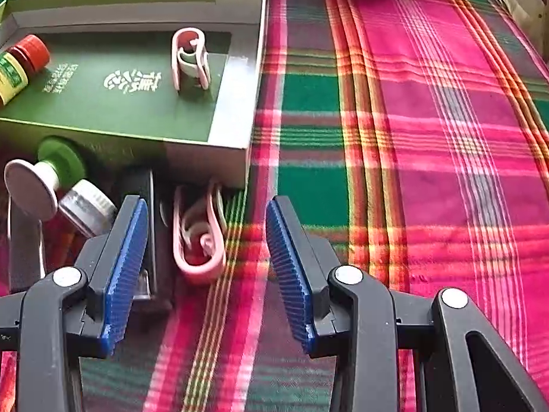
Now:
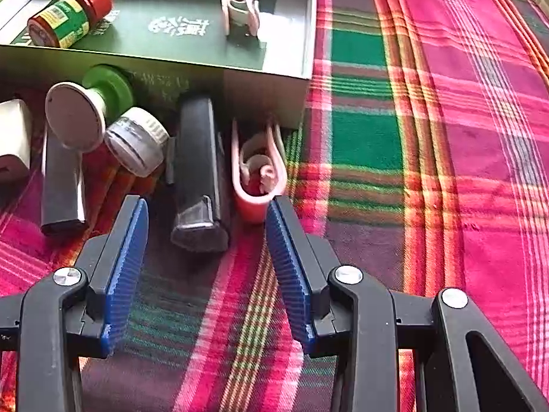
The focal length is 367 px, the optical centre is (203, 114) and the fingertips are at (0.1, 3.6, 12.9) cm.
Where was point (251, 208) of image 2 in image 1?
[191, 276]
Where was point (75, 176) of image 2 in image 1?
[37, 242]
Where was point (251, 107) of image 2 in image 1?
[193, 174]
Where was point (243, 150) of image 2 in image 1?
[184, 219]
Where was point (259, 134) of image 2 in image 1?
[200, 201]
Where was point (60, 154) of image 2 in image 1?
[22, 220]
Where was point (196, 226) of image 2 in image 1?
[137, 298]
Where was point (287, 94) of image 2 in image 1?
[227, 161]
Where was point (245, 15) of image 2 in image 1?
[195, 69]
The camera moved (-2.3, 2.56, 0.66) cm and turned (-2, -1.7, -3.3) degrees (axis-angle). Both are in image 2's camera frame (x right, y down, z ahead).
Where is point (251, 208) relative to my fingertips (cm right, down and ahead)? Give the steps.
Match in image 1: (191, 276)
Lens distortion: significant, but it mostly cancels in the depth
With the camera's turn undone = (191, 276) rotated by (2, 1.7, 3.3) degrees = (193, 260)
Parallax in x = 193 - 251 = -58 px
Pixels from centre = 193 - 203 = -10 px
Depth = (focal length * move right - pixels from centre * move ahead) / parallax = (367 * (-2.3) - (-10) * 0.66) / (-58) = (-844.1 - (-6.6)) / (-58) = -837.5 / (-58) = 14.4 cm
Right of the camera = (x - centre x) * depth / focal length = (251 - 203) * 14.4 / 367 = 1.9 cm
Down from the camera = (y - centre y) * depth / focal length = (208 - 114) * 14.4 / 367 = 3.7 cm
From the fingertips = (right, down, depth) - fingertips = (1.9, 3.7, 14.4) - (0.1, 3.6, 12.9) = (1.8, 0.1, 1.5) cm
Would the fingertips close on that exact spot? maybe
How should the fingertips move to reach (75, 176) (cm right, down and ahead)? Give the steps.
Match in image 1: (37, 242)
Lens distortion: too large to triangulate
Estimated depth ≈ 15.9 cm
Right of the camera ≈ -5.8 cm
Down from the camera ≈ 2.8 cm
From the fingertips = (right, down, depth) - fingertips = (-5.8, 2.8, 15.9) - (0.1, 3.6, 12.9) = (-5.9, -0.8, 3.0) cm
Would the fingertips close on that exact spot? no
